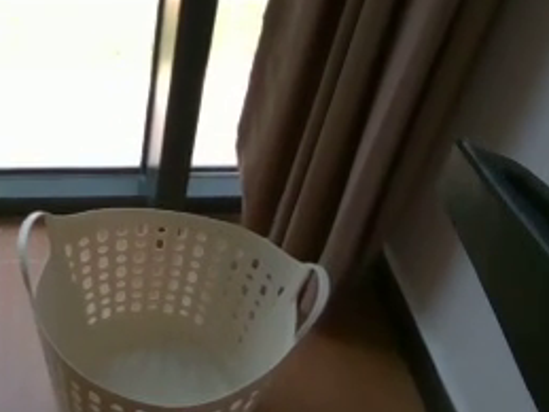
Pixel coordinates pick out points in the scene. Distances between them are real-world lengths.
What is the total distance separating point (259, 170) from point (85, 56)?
1.576 feet

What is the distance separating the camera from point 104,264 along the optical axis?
1.164m

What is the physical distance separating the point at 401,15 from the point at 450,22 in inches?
2.77

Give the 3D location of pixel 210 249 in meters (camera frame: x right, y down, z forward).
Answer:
(-0.114, 0.076, 1.196)

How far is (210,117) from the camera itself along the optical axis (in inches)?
60.78

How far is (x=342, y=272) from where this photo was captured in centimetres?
142.7

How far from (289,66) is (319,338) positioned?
0.564 m

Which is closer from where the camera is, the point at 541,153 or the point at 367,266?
the point at 541,153

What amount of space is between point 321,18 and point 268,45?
0.159m

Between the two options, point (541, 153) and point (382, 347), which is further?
point (382, 347)

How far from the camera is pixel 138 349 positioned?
1273mm

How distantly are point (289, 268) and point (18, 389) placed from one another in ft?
1.812

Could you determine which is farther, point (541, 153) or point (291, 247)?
point (291, 247)

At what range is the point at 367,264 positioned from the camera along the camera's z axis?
57.65 inches

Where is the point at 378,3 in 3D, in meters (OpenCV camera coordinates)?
(0.151, -0.306, 1.075)

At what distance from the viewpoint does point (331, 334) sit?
1.466 metres

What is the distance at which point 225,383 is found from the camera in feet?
4.160

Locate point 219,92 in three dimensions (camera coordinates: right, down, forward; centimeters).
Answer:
(-12.3, -24.7, 149.6)

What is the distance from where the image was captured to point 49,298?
1.043m

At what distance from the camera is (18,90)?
151.5cm

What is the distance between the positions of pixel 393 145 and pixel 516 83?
0.211 m
